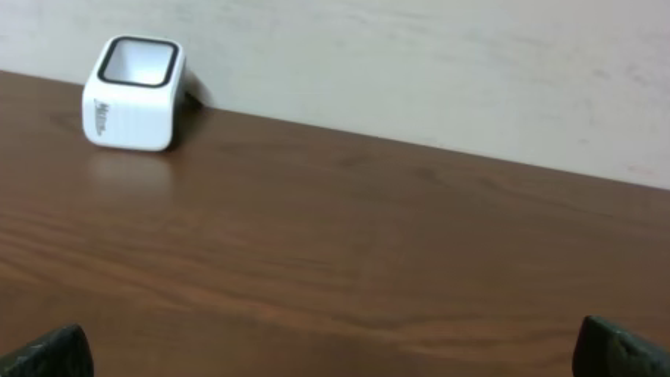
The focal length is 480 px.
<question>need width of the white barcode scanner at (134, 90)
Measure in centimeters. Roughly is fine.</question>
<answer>9</answer>
